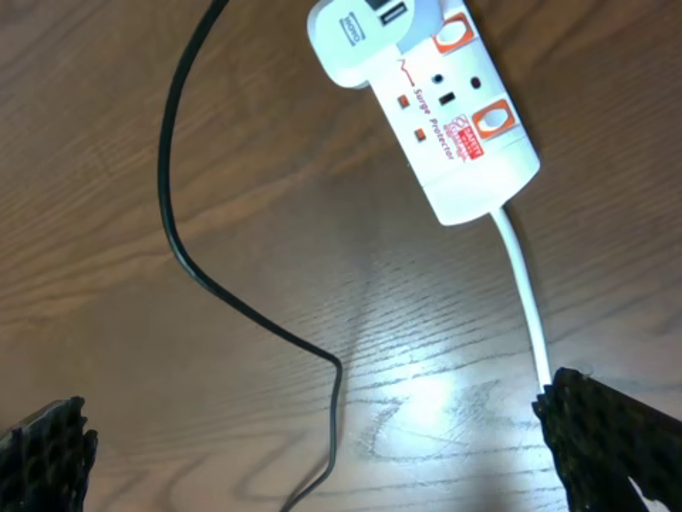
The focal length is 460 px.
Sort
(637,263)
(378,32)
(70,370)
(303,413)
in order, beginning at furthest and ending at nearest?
(70,370) → (303,413) → (637,263) → (378,32)

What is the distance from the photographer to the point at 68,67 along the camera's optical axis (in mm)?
352

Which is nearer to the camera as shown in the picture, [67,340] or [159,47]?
[159,47]

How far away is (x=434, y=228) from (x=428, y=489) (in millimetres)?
211

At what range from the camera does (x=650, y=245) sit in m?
0.29

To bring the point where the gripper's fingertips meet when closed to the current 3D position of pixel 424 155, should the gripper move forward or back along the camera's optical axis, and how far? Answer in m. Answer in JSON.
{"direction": "forward", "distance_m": 0.187}

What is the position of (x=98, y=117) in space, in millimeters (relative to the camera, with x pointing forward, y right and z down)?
(357, -198, -113)

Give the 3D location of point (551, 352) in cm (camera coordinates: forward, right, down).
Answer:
(32.1, 13.9, 6.4)

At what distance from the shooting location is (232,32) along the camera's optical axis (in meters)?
0.31

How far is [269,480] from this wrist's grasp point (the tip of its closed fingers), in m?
0.36

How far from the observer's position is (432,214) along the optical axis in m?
0.32

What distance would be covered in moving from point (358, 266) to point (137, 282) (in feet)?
0.65

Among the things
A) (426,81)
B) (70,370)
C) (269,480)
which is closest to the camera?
(426,81)

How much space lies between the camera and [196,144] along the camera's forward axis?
342mm

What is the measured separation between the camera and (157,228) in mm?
370

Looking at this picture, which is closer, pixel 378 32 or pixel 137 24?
pixel 378 32

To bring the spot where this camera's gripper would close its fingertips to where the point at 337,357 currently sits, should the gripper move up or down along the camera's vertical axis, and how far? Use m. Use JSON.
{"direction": "down", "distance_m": 0.044}

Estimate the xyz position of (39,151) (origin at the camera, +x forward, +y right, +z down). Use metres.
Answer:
(0.380, -0.266, -0.092)

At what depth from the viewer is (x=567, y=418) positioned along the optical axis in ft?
0.28

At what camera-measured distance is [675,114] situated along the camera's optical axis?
27.0 cm

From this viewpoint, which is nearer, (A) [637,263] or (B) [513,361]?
(A) [637,263]

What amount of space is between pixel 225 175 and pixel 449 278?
0.18 meters

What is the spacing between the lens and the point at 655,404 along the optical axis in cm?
31.3

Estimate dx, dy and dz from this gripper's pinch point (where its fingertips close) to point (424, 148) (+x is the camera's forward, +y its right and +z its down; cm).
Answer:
(18.6, 5.8, -9.8)

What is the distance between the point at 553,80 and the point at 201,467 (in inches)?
16.71

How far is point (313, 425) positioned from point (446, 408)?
4.33 inches

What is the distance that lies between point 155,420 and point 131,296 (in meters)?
0.13
